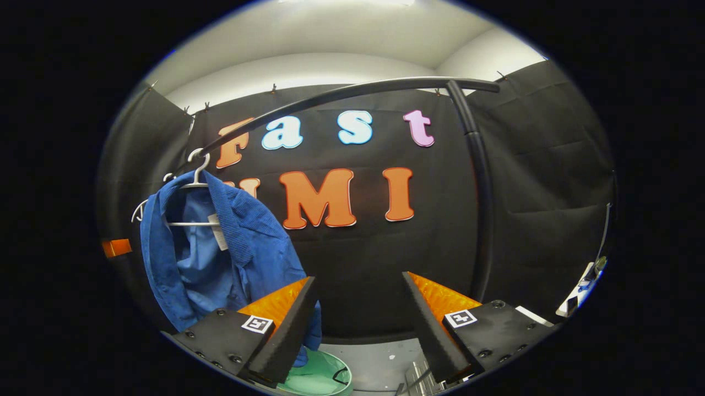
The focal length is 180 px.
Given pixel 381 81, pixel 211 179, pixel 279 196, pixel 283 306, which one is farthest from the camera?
pixel 279 196

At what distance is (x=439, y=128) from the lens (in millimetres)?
942

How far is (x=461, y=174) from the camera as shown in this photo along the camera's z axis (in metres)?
0.940

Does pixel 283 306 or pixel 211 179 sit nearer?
pixel 283 306

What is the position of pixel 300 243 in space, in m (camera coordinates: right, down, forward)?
(-0.273, 0.237, 0.848)

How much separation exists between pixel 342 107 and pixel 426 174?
2.159 feet

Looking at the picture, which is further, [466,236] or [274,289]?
[466,236]

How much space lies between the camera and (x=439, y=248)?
913 millimetres

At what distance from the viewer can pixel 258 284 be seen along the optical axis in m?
0.320

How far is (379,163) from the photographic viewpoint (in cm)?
89.7

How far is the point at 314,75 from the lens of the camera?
3.210ft

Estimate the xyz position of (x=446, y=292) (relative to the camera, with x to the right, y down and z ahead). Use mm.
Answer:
(66, 73, 97)

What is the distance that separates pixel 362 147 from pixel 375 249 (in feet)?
2.028

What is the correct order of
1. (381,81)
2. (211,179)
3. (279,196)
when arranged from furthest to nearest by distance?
(279,196), (211,179), (381,81)

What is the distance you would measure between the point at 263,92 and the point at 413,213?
134.9 centimetres

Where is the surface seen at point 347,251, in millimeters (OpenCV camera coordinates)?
(-31, 287, 873)

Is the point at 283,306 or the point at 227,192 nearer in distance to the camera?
the point at 283,306

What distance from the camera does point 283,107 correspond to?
19.9 cm

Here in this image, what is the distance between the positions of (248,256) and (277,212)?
22.42 inches

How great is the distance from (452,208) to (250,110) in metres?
1.467

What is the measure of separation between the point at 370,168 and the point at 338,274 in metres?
0.661

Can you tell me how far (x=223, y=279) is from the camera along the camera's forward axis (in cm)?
30.8

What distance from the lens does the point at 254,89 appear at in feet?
2.902
